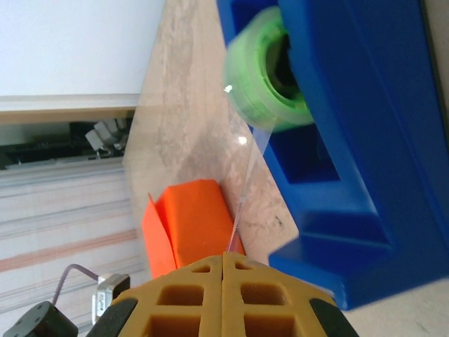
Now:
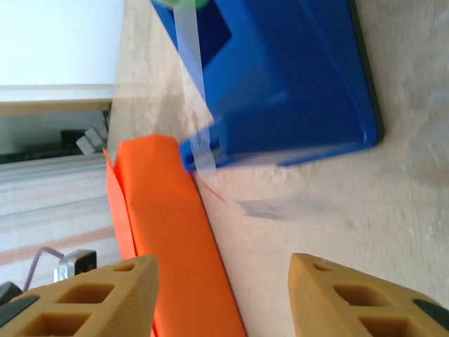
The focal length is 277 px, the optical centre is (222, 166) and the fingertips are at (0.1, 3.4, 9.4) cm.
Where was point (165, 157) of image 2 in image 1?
[209, 202]
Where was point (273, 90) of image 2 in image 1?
[377, 238]
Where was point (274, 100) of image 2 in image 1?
[378, 248]
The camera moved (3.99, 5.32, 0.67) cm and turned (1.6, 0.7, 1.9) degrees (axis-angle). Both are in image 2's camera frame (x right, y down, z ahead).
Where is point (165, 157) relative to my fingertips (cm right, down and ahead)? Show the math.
Match in image 1: (209, 202)
Lens distortion: small
With the camera's turn undone = (209, 202) rotated by (-1.6, -0.7, -1.9) degrees = (207, 210)
Disparity in y = 210 − 157 = 53 px
Pixels from centre = 210 − 166 = 44 px
Depth = (focal length × move down − pixels from centre × move ahead) / disparity = (277 × 5.32 − 44 × 0.67) / 53 = (1473.64 − 29.48) / 53 = 1444.16 / 53 = 27.2 cm
Right of the camera = (x − centre x) × depth / focal length = (165 − 222) × 27.2 / 277 = -5.6 cm
Down from the camera = (y − centre y) × depth / focal length = (157 − 166) × 27.2 / 277 = -0.9 cm
From the fingertips = (right, down, depth) − fingertips = (-5.6, -0.9, 27.2) − (0.1, 3.4, 9.4) = (-5.7, -4.3, 17.8) cm
Between the fingers? no
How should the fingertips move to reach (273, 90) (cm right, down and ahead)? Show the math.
Match in image 1: (377, 238)
Lens distortion: small
With the camera's turn undone = (377, 238) rotated by (-1.6, -0.7, -1.9) degrees = (376, 241)
Disparity in y = 241 − 90 = 151 px
Pixels from centre = 241 − 166 = 75 px
Depth = (focal length × move down − pixels from centre × move ahead) / disparity = (277 × 5.32 − 75 × 0.67) / 151 = (1473.64 − 50.25) / 151 = 1423.39 / 151 = 9.4 cm
Right of the camera = (x − centre x) × depth / focal length = (273 − 222) × 9.4 / 277 = 1.7 cm
Down from the camera = (y − centre y) × depth / focal length = (90 − 166) × 9.4 / 277 = -2.6 cm
From the fingertips = (right, down, depth) − fingertips = (1.7, -2.6, 9.4) − (0.1, 3.4, 9.4) = (1.6, -6.0, 0.0) cm
Between the fingers? no
